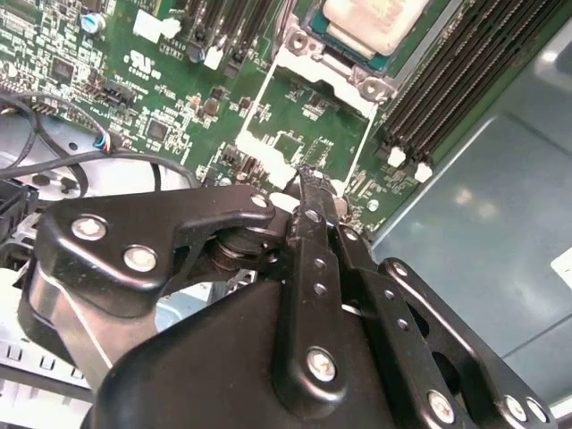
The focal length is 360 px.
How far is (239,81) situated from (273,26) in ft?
0.111

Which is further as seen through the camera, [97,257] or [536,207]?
[536,207]

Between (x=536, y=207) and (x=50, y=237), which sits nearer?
(x=50, y=237)

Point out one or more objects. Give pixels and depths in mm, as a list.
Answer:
- cpu cover (353, 71): 190 mm

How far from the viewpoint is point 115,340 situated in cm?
6.2

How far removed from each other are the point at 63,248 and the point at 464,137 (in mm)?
217

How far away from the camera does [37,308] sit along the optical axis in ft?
0.230

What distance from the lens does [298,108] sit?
0.206 m

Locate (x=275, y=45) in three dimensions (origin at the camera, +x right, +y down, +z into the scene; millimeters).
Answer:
(-4, -88, 184)

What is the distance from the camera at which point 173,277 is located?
9.3cm

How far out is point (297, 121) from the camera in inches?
8.29

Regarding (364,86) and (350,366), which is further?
(364,86)

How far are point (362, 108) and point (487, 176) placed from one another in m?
0.075

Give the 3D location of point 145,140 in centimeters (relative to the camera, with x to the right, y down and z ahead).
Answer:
(-8.6, -4.5, 21.9)

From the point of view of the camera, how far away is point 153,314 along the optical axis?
7.1cm

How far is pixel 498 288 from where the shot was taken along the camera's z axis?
27.2 centimetres

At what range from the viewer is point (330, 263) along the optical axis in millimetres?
95

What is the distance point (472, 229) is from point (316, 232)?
144mm
